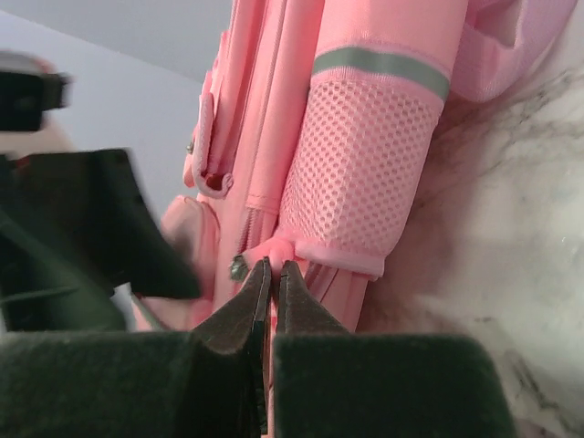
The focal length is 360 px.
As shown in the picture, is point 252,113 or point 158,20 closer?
point 252,113

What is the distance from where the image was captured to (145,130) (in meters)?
0.877

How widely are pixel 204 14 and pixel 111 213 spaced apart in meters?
0.537

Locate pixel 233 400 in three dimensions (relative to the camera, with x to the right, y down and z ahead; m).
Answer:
(-0.010, 0.028, 0.055)

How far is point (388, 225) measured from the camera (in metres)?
0.150

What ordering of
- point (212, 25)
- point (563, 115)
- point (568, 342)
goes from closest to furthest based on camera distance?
point (568, 342) → point (563, 115) → point (212, 25)

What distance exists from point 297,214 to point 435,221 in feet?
0.251

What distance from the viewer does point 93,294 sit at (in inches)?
6.70

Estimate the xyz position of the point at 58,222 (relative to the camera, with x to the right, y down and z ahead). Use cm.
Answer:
(-14.1, 0.0, 21.2)

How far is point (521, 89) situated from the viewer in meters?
0.156

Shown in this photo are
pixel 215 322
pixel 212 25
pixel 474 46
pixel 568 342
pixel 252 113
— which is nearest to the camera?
pixel 215 322

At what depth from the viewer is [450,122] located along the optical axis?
7.67 inches

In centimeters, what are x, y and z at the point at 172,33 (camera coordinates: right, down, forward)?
(-25.0, -38.3, 72.1)

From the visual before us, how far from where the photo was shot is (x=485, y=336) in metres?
0.141

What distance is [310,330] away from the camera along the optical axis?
0.255ft

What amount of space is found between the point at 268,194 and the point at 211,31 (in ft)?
2.081

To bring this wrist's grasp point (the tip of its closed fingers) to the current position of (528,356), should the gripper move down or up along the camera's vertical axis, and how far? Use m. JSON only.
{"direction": "down", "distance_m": 0.028}

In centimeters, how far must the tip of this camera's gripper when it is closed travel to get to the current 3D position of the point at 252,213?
4.3

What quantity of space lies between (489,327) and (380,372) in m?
0.133

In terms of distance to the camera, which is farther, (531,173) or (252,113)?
(252,113)

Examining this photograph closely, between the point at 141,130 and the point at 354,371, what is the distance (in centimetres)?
95.5

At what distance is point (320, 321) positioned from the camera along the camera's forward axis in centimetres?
8.4

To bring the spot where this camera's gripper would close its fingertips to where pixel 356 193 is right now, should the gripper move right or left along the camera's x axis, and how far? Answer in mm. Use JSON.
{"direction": "right", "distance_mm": 31}

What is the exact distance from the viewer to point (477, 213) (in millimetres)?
161

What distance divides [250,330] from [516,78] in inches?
6.27

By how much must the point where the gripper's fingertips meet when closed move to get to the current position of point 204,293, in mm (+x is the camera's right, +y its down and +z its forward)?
(-46, 22, 57)

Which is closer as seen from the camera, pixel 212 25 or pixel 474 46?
pixel 474 46
